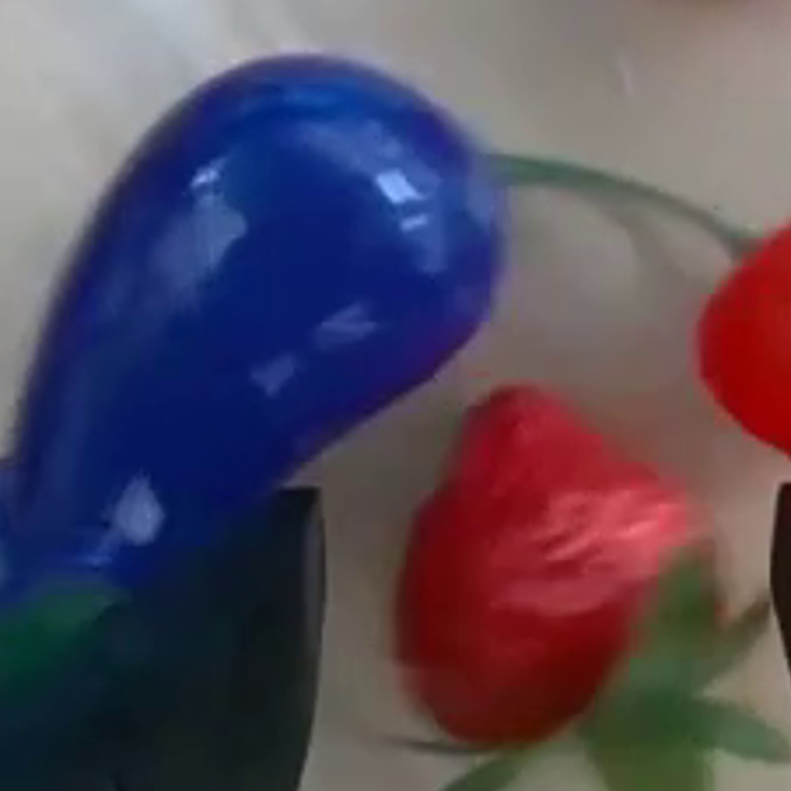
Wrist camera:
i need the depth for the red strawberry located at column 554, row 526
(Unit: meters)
0.106 m
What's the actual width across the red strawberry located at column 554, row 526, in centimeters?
2.4 cm
